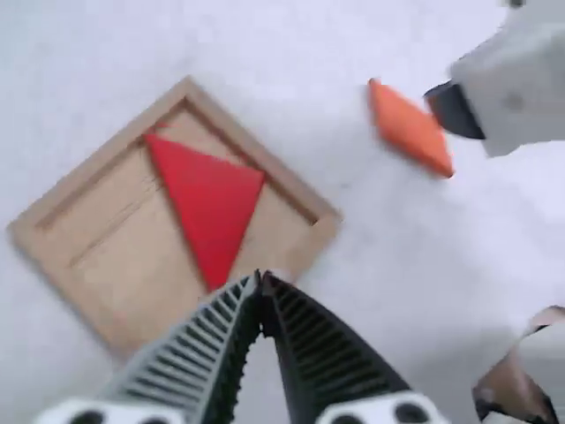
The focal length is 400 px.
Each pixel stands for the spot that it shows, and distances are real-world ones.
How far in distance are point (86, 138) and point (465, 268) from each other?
0.666 feet

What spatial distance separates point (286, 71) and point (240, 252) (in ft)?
0.34

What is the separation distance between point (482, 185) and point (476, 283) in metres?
0.05

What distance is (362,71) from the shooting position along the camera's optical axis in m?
0.22

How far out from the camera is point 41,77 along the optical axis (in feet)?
0.69

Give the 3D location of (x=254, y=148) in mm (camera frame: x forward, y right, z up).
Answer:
(206, -9, 30)

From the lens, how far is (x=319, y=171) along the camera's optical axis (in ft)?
0.69

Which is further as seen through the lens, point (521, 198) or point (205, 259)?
point (521, 198)

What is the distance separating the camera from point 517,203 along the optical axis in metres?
0.21

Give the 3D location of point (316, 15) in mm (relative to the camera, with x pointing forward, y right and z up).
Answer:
(229, 25, 109)

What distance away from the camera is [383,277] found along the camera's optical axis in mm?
200

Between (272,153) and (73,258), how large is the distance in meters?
0.11

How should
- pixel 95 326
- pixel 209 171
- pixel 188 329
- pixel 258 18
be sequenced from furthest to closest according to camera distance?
pixel 258 18 > pixel 209 171 > pixel 95 326 > pixel 188 329

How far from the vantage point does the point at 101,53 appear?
0.708 feet

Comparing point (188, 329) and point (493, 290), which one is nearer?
point (188, 329)

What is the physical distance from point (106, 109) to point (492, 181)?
0.21 metres

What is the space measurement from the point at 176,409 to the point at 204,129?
6.00 inches

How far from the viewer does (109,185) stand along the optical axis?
0.631 feet

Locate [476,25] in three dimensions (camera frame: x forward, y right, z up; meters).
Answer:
(0.236, 0.119, 0.106)

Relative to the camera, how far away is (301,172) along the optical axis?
20.9 centimetres

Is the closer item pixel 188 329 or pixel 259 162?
pixel 188 329

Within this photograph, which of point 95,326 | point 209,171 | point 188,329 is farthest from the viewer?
point 209,171

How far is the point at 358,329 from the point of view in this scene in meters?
0.19
